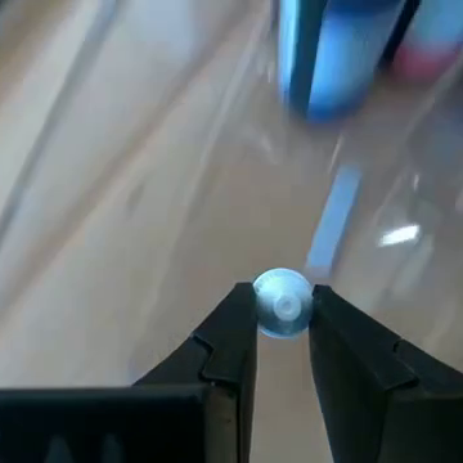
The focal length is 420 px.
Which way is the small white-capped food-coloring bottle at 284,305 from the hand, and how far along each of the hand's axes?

left by 0.3 centimetres, up by 0.7 centimetres and back by 1.1 centimetres

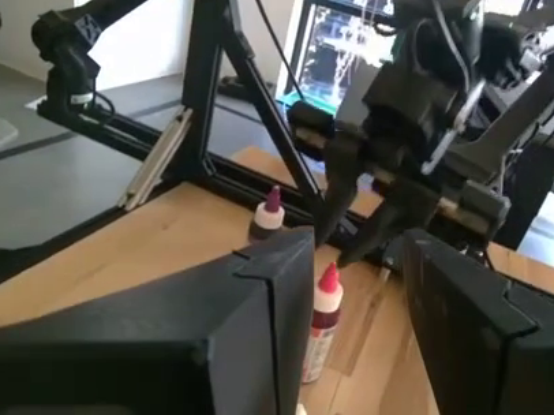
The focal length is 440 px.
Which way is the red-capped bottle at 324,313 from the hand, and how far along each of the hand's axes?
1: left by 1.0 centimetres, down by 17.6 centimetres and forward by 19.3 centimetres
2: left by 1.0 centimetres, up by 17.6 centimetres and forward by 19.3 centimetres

1

